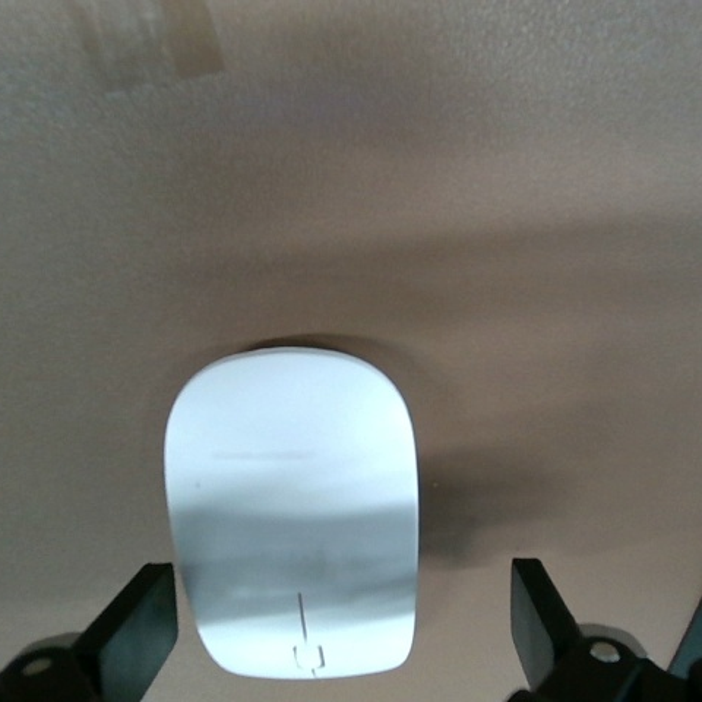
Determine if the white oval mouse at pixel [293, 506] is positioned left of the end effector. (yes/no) Yes.
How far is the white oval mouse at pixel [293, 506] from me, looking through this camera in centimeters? I'd say 13.3 centimetres.
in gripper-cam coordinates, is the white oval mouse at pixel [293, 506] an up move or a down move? The gripper should go up.
